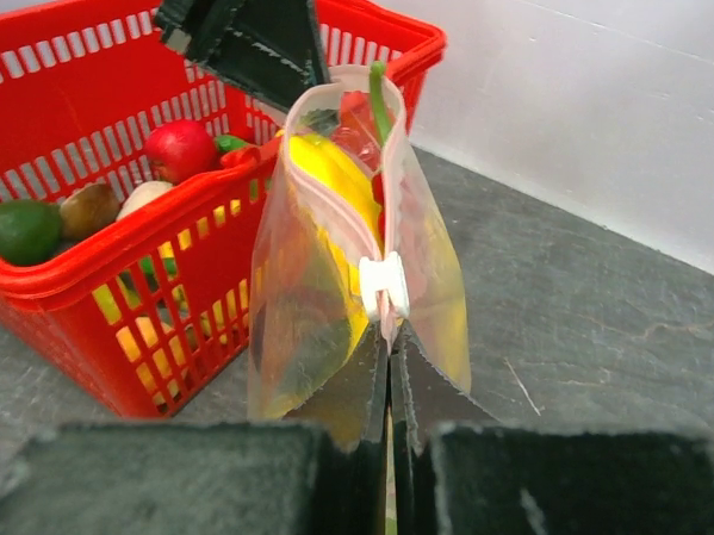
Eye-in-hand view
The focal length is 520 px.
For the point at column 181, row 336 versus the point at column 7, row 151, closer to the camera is the point at column 181, row 336.
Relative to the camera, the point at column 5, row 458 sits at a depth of 43.5 centimeters.
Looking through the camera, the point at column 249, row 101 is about 70.6 centimeters away.
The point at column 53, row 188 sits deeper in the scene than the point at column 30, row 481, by 53.9 centimeters.
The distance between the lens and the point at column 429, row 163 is 77.0 centimeters.
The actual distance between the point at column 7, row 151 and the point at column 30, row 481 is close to 58.2 centimeters.
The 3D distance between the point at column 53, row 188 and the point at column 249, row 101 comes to 26.4 centimeters.
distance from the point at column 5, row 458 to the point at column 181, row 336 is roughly 18.6 centimeters
